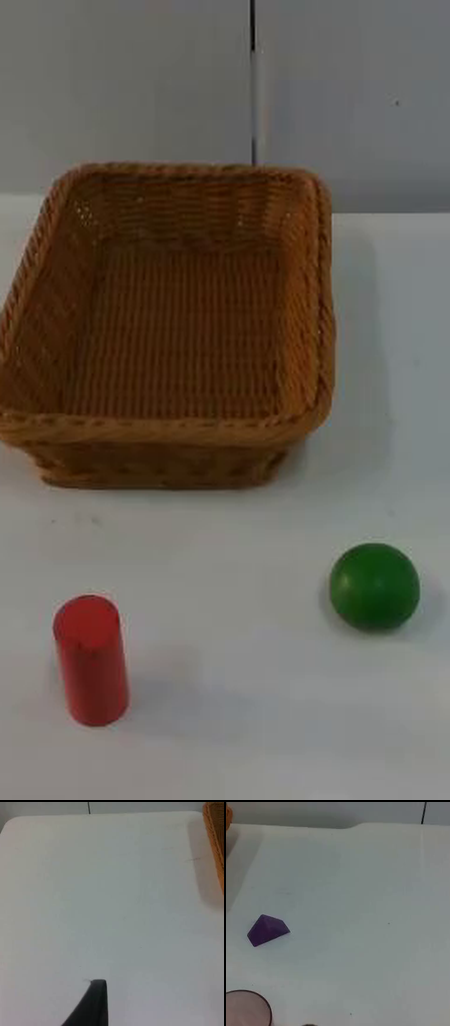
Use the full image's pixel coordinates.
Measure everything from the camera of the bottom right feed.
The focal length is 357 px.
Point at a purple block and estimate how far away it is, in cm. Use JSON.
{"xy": [268, 929], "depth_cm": 51.2}
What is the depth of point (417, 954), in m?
0.51
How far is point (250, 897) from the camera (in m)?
0.59
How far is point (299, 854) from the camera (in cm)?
66.5
